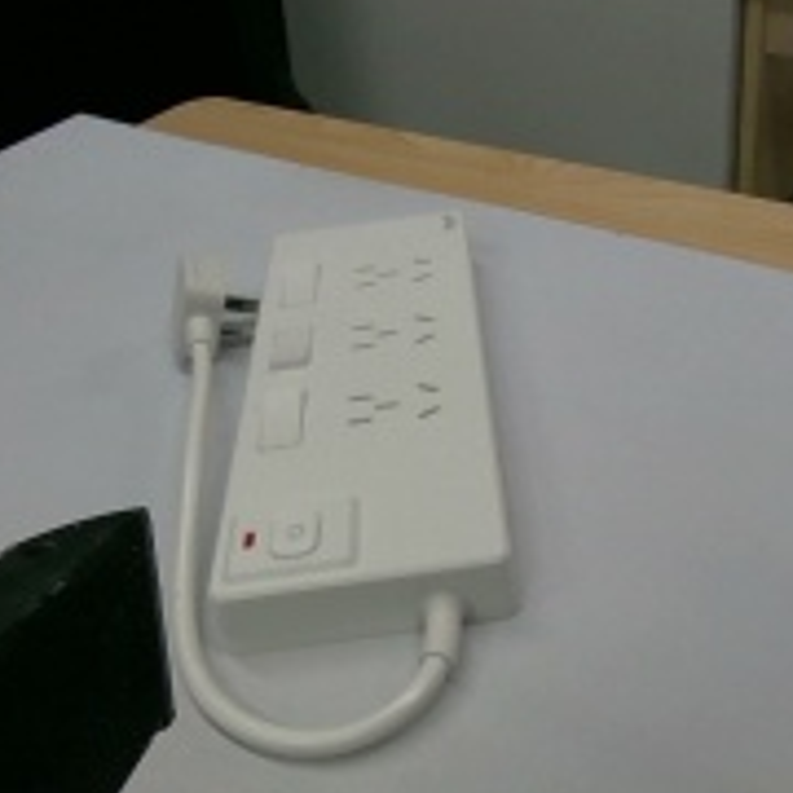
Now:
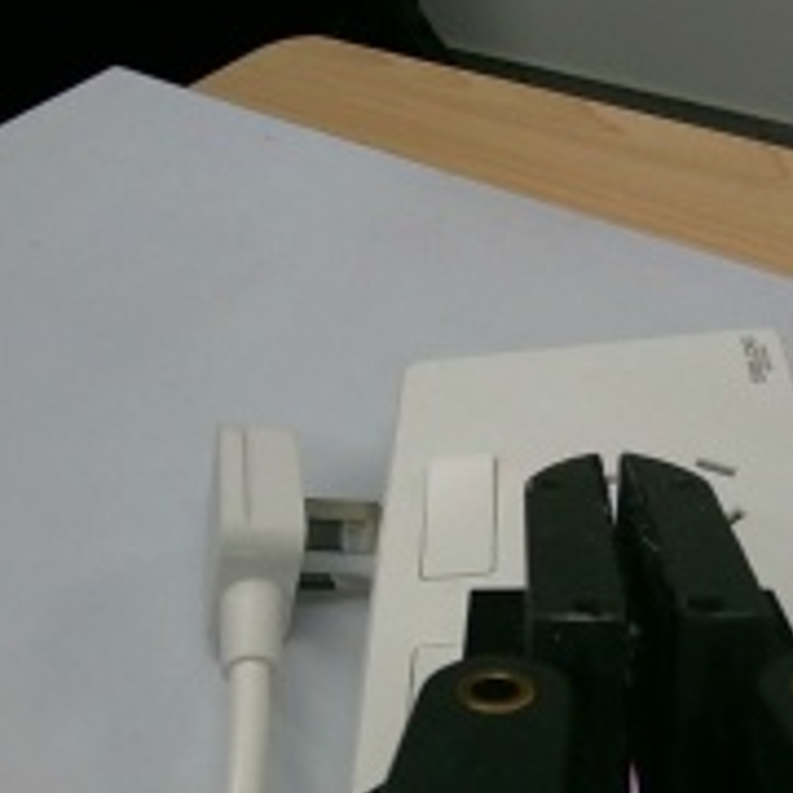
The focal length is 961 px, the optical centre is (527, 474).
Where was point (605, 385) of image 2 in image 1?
[375, 237]
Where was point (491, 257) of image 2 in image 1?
[328, 204]
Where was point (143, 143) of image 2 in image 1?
[107, 156]
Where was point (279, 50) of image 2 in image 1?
[195, 106]
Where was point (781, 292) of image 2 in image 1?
[486, 212]
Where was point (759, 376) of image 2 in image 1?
[449, 228]
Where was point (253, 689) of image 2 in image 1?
[203, 351]
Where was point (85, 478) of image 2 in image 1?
[97, 312]
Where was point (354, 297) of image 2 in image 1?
[248, 226]
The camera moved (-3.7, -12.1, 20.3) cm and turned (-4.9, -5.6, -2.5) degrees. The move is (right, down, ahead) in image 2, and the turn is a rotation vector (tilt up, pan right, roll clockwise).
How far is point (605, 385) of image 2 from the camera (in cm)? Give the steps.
Match in image 1: (375, 237)
Lens distortion: small
With the camera's turn undone = (375, 237) rotated by (4.9, 5.6, 2.5) degrees = (480, 146)
Parallax in y = 146 - 385 = -239 px
Pixels from centre = 146 - 474 = -328 px
Depth = (focal length × move down - pixels from centre × move ahead) / parallax = (961 × (-12.1) - (-328) × 20.3) / (-239) = (-11628.1 - (-6658.4)) / (-239) = -4969.7 / (-239) = 20.8 cm
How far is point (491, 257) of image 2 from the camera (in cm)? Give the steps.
Match in image 1: (328, 204)
Lens distortion: small
With the camera's turn undone = (328, 204) rotated by (4.9, 5.6, 2.5) degrees = (434, 111)
Parallax in y = 111 - 257 = -146 px
Pixels from centre = 111 - 474 = -363 px
Depth = (focal length × move down - pixels from centre × move ahead) / parallax = (961 × (-12.1) - (-363) × 20.3) / (-146) = (-11628.1 - (-7368.9)) / (-146) = -4259.2 / (-146) = 29.2 cm
